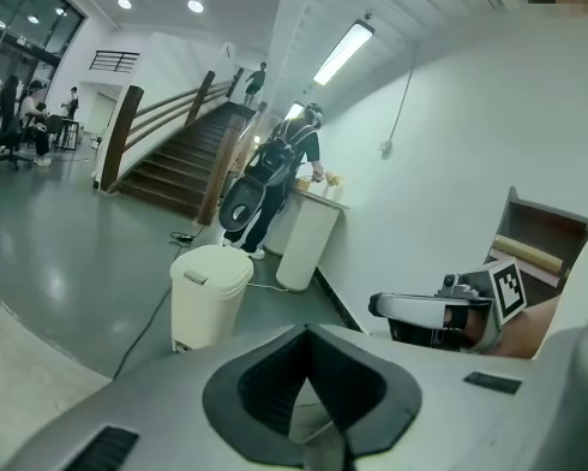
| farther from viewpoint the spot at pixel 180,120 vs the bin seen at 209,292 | the spot at pixel 180,120 |
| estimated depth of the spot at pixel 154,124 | 2.29 metres |
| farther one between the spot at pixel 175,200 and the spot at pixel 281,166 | the spot at pixel 175,200 |
